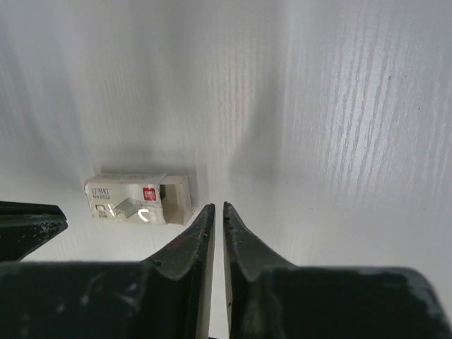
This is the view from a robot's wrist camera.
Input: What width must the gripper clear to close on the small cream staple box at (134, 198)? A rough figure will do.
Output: 3 cm
